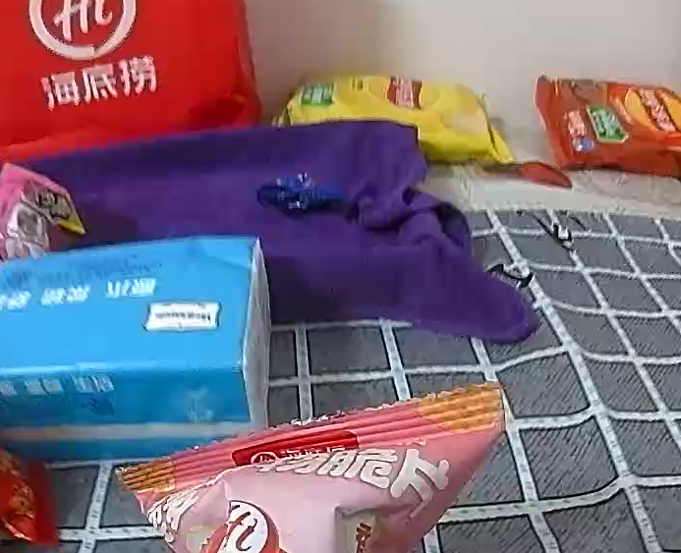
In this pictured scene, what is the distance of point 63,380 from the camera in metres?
0.203

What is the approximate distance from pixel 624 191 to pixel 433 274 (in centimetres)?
27.9

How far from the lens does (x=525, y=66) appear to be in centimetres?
56.2

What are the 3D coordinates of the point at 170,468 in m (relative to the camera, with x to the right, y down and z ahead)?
(-0.034, 0.038, 0.115)

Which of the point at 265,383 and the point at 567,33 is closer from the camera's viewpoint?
the point at 265,383

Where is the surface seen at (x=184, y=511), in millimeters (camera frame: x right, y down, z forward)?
(-29, 43, 103)

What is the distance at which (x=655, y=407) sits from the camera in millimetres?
252

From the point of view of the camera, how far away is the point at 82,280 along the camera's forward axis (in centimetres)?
24.0

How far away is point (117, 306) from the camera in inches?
8.79

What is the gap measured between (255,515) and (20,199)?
29.6 cm

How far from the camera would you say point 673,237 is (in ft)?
1.268

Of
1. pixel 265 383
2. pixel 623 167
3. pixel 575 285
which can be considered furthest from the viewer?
pixel 623 167

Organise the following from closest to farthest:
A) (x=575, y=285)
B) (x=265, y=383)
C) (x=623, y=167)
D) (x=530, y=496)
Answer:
(x=530, y=496)
(x=265, y=383)
(x=575, y=285)
(x=623, y=167)

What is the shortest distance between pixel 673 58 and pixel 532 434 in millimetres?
519

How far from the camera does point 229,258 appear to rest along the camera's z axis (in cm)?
25.0

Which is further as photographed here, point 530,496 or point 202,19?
point 202,19

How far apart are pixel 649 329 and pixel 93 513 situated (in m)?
0.290

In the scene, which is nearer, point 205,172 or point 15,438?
point 15,438

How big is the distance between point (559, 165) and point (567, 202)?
0.274 feet

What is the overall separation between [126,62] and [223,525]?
1.390 ft

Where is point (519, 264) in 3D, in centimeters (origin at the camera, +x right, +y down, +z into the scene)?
(10.3, -1.0, 34.2)

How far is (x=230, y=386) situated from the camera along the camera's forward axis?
0.207m

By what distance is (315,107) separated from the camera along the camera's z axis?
47.9 centimetres
